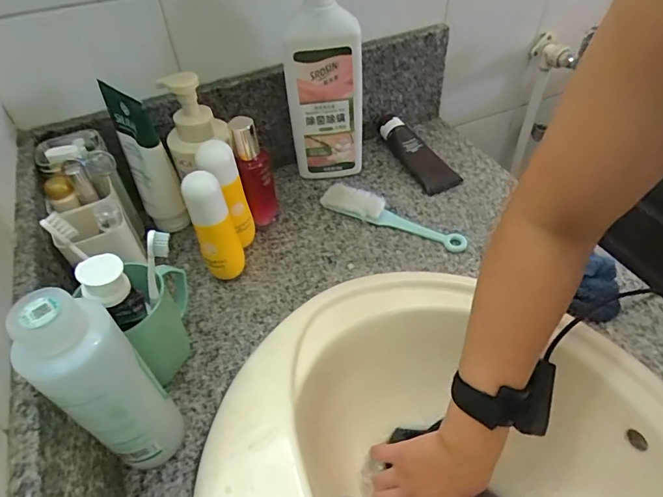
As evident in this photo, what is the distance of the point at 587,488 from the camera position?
1.540 feet

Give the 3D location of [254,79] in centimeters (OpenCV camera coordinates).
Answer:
(-10.1, -22.4, 58.6)

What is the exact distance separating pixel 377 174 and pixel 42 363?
505mm

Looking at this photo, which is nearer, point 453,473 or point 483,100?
point 453,473

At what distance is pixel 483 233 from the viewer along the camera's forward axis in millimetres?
581

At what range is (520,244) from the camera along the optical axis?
1.094 feet

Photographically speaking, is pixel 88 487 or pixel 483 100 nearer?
pixel 88 487

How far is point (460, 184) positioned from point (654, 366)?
322 mm

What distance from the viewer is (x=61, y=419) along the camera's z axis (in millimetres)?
322

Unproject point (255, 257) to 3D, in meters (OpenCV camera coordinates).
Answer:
(-0.099, 0.012, 0.578)

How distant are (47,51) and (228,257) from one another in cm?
30.8

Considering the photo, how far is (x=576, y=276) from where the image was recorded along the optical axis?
34.7 centimetres

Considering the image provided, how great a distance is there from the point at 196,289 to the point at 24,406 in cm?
25.8

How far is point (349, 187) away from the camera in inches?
24.96

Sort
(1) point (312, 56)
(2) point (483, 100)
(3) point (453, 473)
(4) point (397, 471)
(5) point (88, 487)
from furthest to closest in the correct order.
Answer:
(2) point (483, 100)
(1) point (312, 56)
(4) point (397, 471)
(3) point (453, 473)
(5) point (88, 487)

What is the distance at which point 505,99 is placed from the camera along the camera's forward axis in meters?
0.826

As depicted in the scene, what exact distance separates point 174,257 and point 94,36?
0.903 ft

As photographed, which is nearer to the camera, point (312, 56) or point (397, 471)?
point (397, 471)

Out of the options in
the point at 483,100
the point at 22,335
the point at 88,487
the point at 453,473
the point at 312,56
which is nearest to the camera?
the point at 22,335

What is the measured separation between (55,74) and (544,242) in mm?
564

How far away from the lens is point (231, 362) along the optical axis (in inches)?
18.77

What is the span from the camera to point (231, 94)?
22.97 inches

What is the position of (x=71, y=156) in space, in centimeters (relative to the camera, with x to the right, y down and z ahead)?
(-28.3, -10.0, 48.4)
